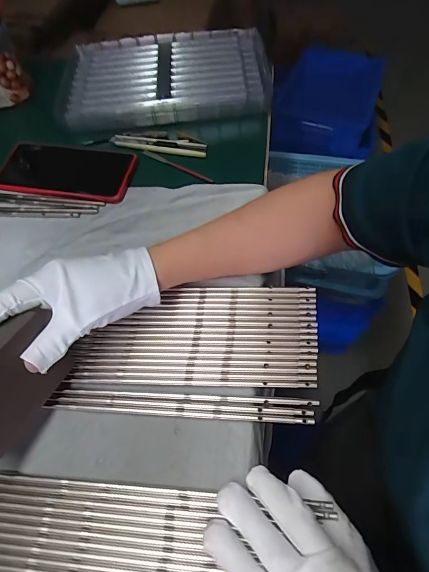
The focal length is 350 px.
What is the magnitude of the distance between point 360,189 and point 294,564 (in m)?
0.276

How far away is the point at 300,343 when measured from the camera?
0.306 m

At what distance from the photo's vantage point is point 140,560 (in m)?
0.240

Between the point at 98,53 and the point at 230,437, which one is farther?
the point at 98,53

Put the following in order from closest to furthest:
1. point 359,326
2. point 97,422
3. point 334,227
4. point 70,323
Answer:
point 70,323
point 97,422
point 334,227
point 359,326

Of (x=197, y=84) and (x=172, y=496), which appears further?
(x=197, y=84)

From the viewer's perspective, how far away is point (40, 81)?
1.654 ft

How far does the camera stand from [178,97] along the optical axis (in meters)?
0.444

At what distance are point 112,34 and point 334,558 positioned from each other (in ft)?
3.917

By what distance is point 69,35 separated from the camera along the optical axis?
29.81 inches

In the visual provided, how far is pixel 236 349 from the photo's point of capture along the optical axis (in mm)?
308

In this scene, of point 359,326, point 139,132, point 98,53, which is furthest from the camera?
point 359,326

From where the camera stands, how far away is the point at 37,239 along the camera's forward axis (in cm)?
38.0

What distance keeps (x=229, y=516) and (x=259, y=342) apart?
0.435 ft

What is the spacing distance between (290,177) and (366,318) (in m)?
0.398

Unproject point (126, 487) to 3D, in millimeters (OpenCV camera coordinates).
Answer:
(-66, 152, 262)

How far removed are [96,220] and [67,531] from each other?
0.285 meters

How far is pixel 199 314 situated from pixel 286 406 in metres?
0.111

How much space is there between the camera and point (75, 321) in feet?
0.844

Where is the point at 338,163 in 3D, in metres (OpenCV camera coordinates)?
(0.283, -0.279, 0.794)

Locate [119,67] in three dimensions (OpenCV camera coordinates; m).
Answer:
(-0.131, -0.301, 0.480)

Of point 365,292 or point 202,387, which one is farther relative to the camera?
point 365,292

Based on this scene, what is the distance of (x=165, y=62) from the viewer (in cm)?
47.3
